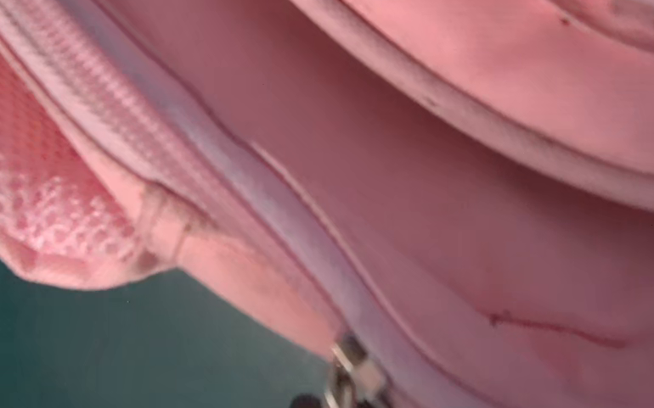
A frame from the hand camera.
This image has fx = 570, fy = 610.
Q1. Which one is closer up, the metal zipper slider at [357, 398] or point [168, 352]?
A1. The metal zipper slider at [357, 398].

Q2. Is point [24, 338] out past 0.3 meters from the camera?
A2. No.

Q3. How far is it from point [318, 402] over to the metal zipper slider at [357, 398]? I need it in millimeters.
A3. 12 millimeters.

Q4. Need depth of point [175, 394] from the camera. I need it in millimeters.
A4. 174 millimeters.

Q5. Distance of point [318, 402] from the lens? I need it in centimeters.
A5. 9.6 centimeters.

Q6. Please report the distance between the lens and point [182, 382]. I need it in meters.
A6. 0.172 meters.

